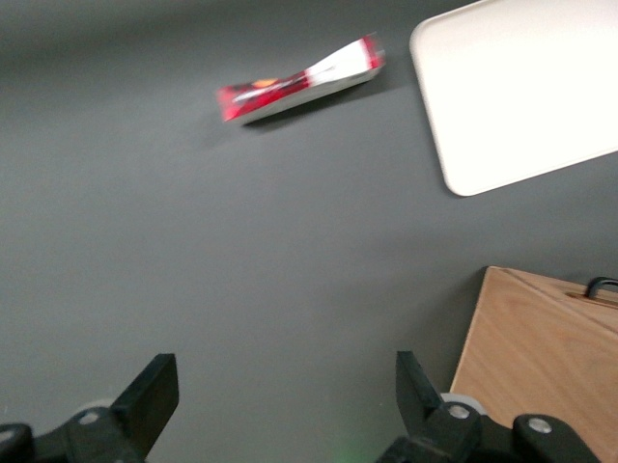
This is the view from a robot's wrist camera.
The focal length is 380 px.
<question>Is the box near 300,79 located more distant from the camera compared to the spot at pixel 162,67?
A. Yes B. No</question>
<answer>B.</answer>
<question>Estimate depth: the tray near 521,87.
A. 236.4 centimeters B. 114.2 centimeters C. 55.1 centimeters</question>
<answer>C.</answer>
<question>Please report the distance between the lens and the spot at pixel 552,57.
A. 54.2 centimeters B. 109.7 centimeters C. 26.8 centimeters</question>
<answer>A.</answer>
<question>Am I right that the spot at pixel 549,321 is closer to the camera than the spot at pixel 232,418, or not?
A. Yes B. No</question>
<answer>A.</answer>
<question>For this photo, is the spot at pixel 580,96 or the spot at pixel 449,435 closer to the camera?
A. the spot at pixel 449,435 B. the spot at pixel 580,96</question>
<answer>A.</answer>
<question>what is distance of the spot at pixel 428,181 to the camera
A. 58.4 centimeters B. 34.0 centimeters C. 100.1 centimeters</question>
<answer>A.</answer>
